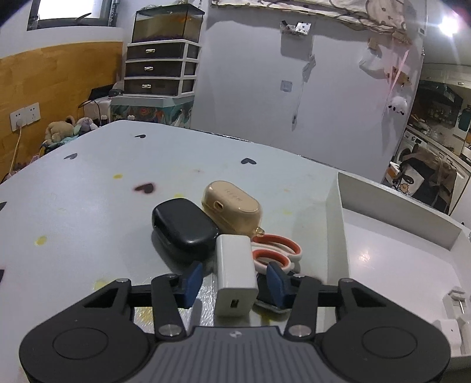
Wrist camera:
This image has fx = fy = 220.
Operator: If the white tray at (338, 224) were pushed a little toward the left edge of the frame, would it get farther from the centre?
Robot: No.
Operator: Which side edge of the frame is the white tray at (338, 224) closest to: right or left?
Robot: Right.
